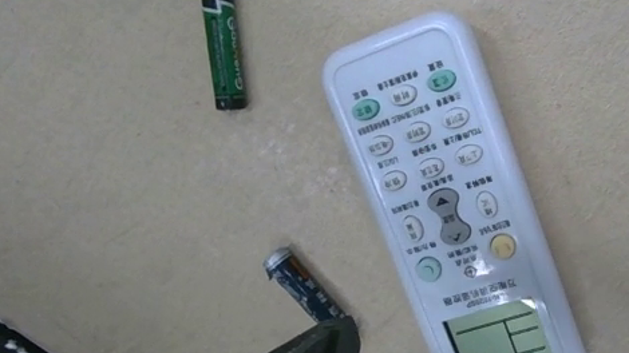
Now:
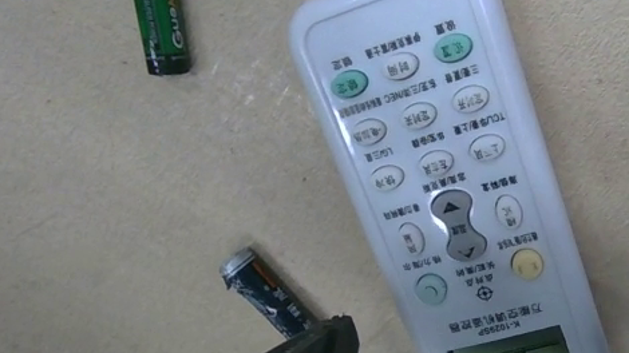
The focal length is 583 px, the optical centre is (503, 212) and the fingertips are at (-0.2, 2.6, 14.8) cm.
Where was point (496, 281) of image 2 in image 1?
[479, 261]
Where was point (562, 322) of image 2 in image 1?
[533, 295]
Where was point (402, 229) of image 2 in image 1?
[405, 220]
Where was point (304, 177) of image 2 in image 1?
[331, 188]
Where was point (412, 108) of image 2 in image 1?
[412, 126]
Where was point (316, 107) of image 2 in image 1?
[341, 129]
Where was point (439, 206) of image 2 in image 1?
[433, 201]
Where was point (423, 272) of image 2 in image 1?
[422, 255]
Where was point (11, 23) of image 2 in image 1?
[116, 76]
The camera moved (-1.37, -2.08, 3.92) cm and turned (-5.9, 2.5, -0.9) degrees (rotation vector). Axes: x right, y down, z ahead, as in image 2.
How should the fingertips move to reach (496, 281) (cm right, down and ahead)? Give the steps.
Same point in image 1: (479, 261)
Lens distortion: small
Without the rotation = (479, 261) rotated by (5.9, -2.5, 0.9) degrees = (453, 200)
Shift in y = 200 - 281 = -81 px
Pixels from centre = 200 - 212 = -12 px
Depth = (focal length × move down - pixels from centre × move ahead) / shift = (583 × (-2.08) - (-12) × 3.92) / (-81) = (-1212.64 - (-47.04)) / (-81) = -1165.6 / (-81) = 14.4 cm
Right of the camera = (x - centre x) × depth / focal length = (496 - 503) × 14.4 / 583 = -0.2 cm
Down from the camera = (y - centre y) × depth / focal length = (281 - 212) × 14.4 / 583 = 1.7 cm
From the fingertips = (right, down, depth) - fingertips = (-0.2, 1.7, 14.4) - (-0.2, 2.6, 14.8) = (0.0, -0.9, -0.4) cm
If I closed now, would that point be between the fingertips? maybe
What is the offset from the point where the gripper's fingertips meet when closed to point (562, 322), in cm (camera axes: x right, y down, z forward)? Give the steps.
Same point in image 1: (533, 295)
Lens distortion: small
Without the rotation = (533, 295) rotated by (5.9, -2.5, 0.9) degrees = (507, 235)
Shift in y = 235 - 322 = -87 px
Pixels from centre = 235 - 212 = 23 px
Depth = (focal length × move down - pixels from centre × move ahead) / shift = (583 × (-2.08) - 23 × 3.92) / (-87) = (-1212.64 - 90.16) / (-87) = -1302.8 / (-87) = 15.0 cm
Right of the camera = (x - centre x) × depth / focal length = (562 - 503) × 15.0 / 583 = 1.5 cm
Down from the camera = (y - centre y) × depth / focal length = (322 - 212) × 15.0 / 583 = 2.8 cm
From the fingertips = (right, down, depth) - fingertips = (1.5, 2.8, 15.0) - (-0.2, 2.6, 14.8) = (1.7, 0.2, 0.2) cm
If I closed now, would that point be between the fingertips? yes
